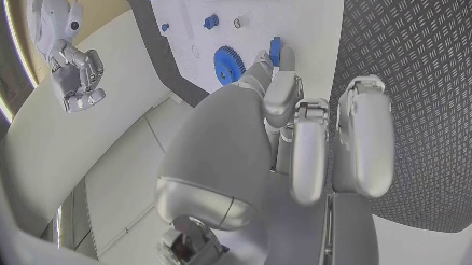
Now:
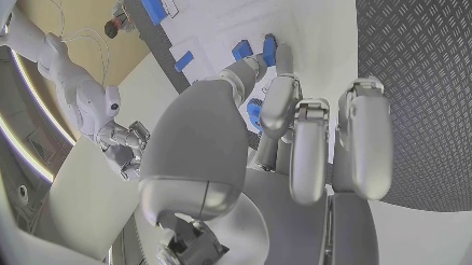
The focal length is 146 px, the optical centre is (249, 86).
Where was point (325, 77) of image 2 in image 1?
[308, 9]
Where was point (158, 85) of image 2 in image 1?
[131, 45]
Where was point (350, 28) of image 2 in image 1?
out of view
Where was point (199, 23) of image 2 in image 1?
out of view
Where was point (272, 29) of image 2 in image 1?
out of view
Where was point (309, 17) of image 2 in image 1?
out of view
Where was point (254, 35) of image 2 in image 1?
out of view
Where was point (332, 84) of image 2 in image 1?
[315, 20]
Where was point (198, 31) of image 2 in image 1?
out of view
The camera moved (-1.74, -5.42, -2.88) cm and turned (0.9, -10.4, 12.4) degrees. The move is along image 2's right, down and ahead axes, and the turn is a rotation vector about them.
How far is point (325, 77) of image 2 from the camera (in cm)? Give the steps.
In image 1: (308, 9)
Lens distortion: too large to triangulate
Depth ≈ 12.9 cm
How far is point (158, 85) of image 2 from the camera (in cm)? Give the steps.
In image 1: (131, 45)
Lens distortion: too large to triangulate
Depth ≈ 119.3 cm
